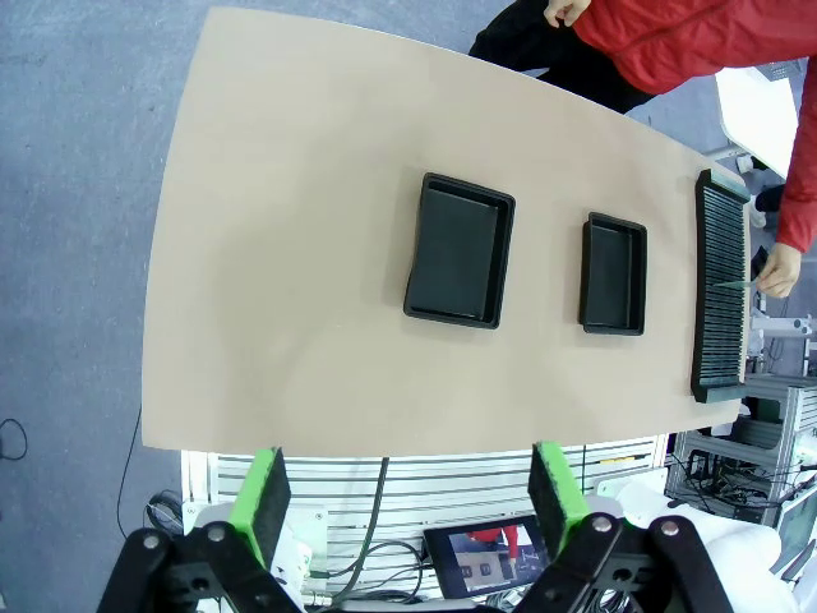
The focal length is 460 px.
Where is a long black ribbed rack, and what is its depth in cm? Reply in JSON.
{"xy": [721, 198], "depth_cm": 81.5}
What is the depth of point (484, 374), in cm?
64.7
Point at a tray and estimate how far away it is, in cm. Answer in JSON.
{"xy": [464, 217], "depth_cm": 62.8}
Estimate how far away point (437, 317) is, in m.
0.588
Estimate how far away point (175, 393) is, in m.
0.506
